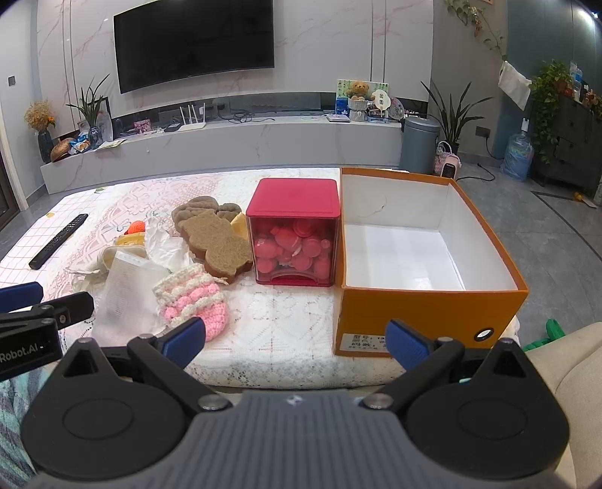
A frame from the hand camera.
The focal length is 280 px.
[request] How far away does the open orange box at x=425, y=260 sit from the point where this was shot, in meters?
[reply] Roughly 0.437 meters.
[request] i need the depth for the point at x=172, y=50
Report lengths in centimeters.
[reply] Approximately 140.1 centimeters.
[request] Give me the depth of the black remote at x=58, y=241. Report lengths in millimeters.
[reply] Looks like 481 millimeters.
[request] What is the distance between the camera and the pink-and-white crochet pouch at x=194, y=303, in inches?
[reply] The camera is 12.6 inches from the pink-and-white crochet pouch at x=194, y=303.
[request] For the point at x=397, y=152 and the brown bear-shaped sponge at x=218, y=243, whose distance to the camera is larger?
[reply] The point at x=397, y=152, it's more distant.
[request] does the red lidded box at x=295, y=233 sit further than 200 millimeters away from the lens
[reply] Yep
